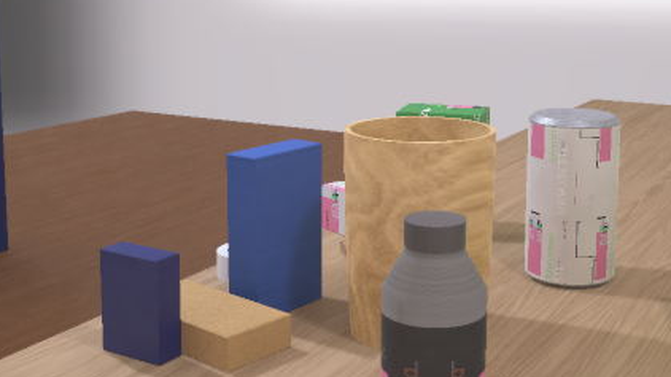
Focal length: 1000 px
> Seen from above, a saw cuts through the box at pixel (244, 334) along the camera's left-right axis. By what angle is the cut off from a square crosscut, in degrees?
46
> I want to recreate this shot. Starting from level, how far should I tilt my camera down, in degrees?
14
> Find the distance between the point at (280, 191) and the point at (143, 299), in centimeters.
11.3
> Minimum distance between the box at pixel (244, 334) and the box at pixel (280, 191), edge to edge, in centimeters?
0.8
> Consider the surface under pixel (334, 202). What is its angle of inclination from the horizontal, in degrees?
90
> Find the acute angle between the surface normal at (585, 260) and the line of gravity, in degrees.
90
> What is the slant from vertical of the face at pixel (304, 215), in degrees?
0
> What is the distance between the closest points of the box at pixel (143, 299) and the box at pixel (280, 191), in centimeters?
6.1
